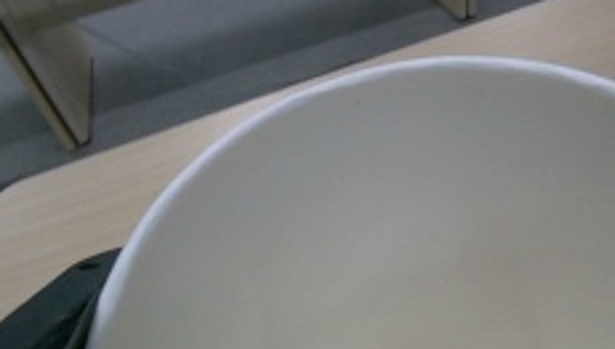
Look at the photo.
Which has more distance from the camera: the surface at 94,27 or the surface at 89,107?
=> the surface at 94,27
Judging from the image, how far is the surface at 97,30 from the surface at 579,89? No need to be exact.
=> 7 feet
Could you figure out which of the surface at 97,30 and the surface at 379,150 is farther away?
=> the surface at 97,30
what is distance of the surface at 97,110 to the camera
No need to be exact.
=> 6 feet
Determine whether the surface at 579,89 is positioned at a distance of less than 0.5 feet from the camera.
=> yes
